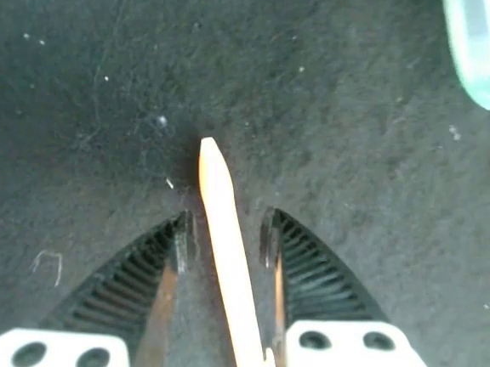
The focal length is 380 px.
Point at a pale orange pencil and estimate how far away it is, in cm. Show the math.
Pixel: (216, 180)
Opposite edges: (214, 256), (244, 250)
Apparent span = √((244 − 214)² + (256 − 250)²) = 31 px
Actual span ≈ 1.1 cm
Depth = focal length × actual span / apparent span = 380 × 1.1 / 31 = 13.5 cm
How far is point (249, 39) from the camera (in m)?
0.14
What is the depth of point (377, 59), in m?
0.15
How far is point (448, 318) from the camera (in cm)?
19.4
